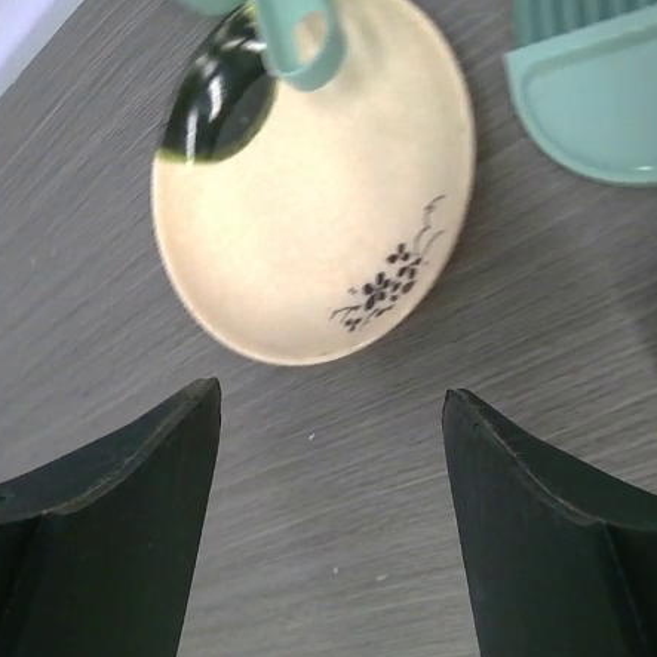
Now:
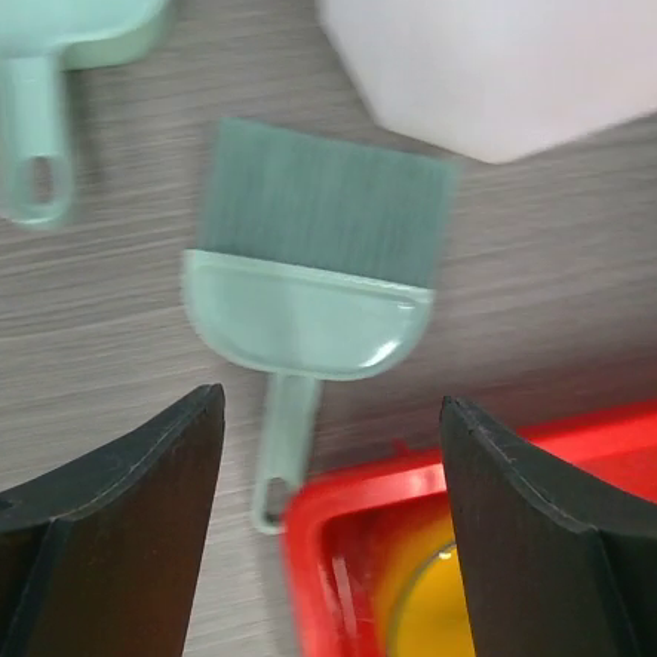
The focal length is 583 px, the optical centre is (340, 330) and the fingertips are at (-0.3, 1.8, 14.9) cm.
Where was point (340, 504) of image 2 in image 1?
out of view
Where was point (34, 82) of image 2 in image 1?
out of view
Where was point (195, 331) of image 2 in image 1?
[555, 164]
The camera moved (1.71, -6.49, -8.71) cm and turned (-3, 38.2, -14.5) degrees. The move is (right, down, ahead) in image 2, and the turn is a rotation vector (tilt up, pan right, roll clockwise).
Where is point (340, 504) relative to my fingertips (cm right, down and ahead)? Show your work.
Same point in image 1: out of view, so can't triangulate
Estimated depth: about 21.6 cm
Right of the camera = (x - centre x) * depth / focal length = (340 - 340) * 21.6 / 583 = 0.0 cm
Down from the camera = (y - centre y) * depth / focal length = (504 - 330) * 21.6 / 583 = 6.4 cm
Offset = (right, down, depth) - fingertips = (0.0, 6.4, 21.6) - (-0.3, 1.8, 14.9) = (0.3, 4.6, 6.7) cm
Would closing now pinch that exact spot? no
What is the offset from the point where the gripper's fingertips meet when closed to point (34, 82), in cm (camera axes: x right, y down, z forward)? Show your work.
Same point in image 1: out of view, so can't triangulate
Estimated depth: about 24.0 cm
Right of the camera: about -12.8 cm
Down from the camera: about -10.3 cm
Offset = (right, down, depth) - fingertips = (-12.8, -10.3, 24.0) - (-0.3, 1.8, 14.9) = (-12.5, -12.1, 9.1) cm
Would closing now pinch that exact spot? no
